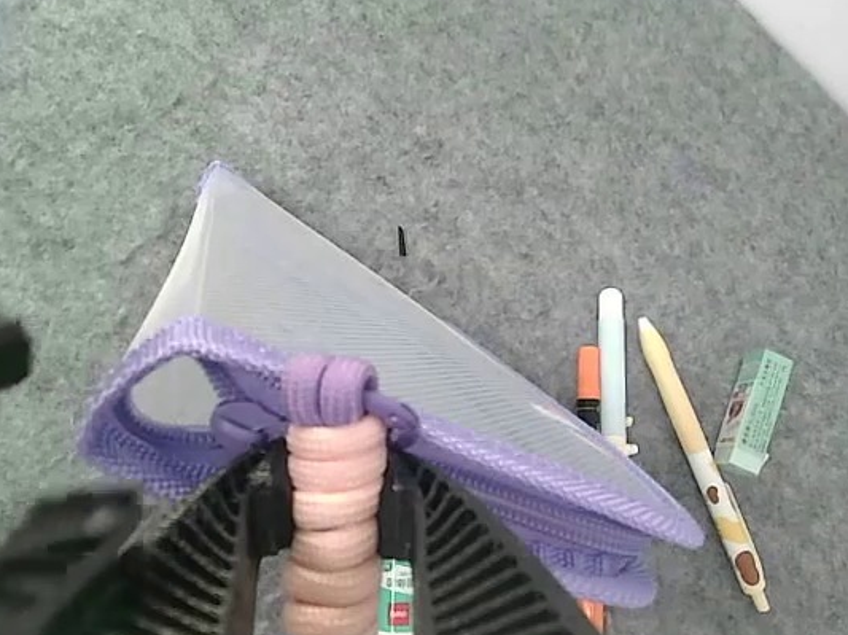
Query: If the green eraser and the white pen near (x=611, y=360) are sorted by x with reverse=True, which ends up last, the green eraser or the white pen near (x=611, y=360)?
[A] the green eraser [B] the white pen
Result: [B]
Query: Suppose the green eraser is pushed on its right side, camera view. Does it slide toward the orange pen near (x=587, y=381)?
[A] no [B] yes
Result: [B]
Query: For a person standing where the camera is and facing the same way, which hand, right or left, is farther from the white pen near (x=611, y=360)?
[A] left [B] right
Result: [A]
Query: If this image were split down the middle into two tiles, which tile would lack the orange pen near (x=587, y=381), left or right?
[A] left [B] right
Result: [A]
